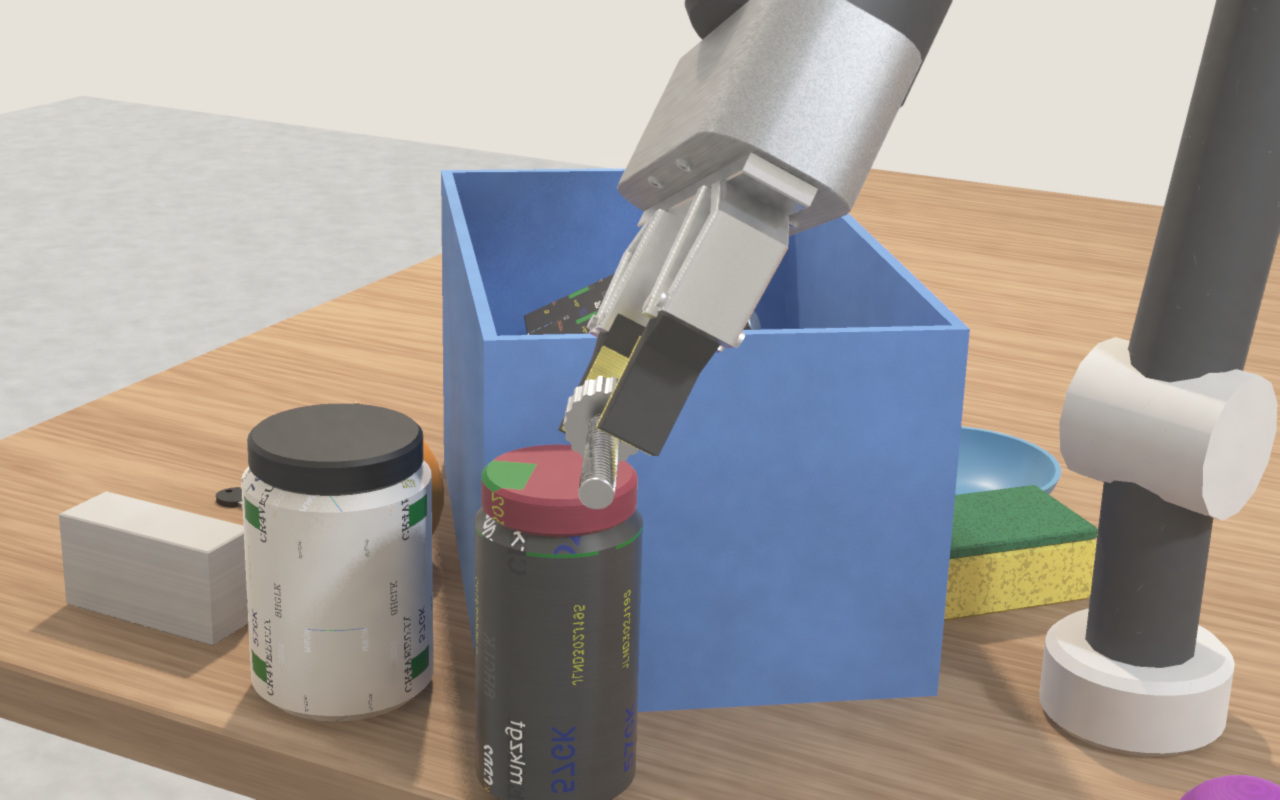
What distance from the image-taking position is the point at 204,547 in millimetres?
848

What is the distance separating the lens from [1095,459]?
0.772 meters

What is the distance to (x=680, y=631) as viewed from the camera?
80.2cm

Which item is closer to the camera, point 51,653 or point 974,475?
point 51,653

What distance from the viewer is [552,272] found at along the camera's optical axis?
1047 mm

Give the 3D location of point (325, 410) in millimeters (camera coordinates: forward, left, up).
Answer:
(813, 136, -5)

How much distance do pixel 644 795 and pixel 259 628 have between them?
0.585 ft

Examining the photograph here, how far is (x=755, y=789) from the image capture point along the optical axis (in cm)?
75.6

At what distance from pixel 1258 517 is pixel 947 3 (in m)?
0.585

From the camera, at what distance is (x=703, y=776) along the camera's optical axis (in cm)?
76.4

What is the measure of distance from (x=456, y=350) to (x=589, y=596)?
26.1 centimetres

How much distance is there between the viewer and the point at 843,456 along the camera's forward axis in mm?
786

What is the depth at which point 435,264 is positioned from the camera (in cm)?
146.9

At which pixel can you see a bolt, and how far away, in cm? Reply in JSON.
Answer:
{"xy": [594, 442], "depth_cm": 52.3}

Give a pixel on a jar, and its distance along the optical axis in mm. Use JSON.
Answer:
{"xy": [555, 630], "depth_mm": 700}

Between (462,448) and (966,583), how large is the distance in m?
0.249

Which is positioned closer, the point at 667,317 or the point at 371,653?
the point at 667,317

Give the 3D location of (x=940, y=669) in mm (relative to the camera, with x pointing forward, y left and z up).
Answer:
(857, -137, -123)

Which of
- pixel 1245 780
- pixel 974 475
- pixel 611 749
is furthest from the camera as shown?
pixel 974 475
